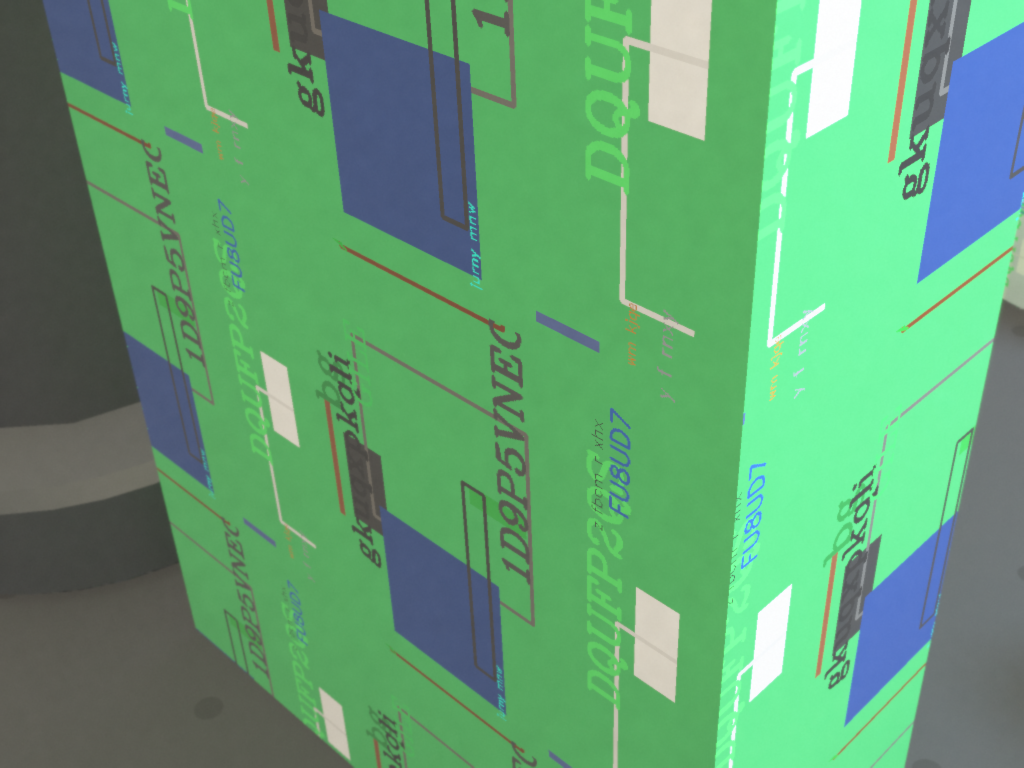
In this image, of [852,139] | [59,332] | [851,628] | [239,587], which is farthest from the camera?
[59,332]

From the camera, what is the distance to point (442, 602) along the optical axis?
0.232 metres

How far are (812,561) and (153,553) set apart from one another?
20.7 cm

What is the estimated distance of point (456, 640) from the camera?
23.4 cm

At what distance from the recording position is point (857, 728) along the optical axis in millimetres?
234

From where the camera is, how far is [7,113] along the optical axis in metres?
0.300

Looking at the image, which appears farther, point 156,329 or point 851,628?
point 156,329

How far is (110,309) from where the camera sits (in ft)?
1.106

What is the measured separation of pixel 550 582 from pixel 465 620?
3.1 centimetres

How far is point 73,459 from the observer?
0.336m

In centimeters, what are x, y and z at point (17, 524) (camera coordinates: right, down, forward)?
(-12.2, 3.5, 32.8)

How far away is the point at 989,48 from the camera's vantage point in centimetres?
16.5

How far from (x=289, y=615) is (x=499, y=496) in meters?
0.099

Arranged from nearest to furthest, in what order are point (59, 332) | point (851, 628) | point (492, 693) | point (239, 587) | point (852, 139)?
point (852, 139)
point (851, 628)
point (492, 693)
point (239, 587)
point (59, 332)

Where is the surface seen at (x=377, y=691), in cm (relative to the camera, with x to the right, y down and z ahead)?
(-2.7, 6.2, 26.9)

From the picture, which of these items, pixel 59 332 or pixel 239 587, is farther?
pixel 59 332

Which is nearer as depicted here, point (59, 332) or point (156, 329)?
point (156, 329)

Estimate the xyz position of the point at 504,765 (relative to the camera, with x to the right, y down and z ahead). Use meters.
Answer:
(-0.001, 0.069, 0.242)

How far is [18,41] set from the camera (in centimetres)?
29.4

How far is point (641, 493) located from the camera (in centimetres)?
17.7

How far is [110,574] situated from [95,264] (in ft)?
0.261

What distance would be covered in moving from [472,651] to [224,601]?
99mm

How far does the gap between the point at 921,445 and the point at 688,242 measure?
0.233 feet
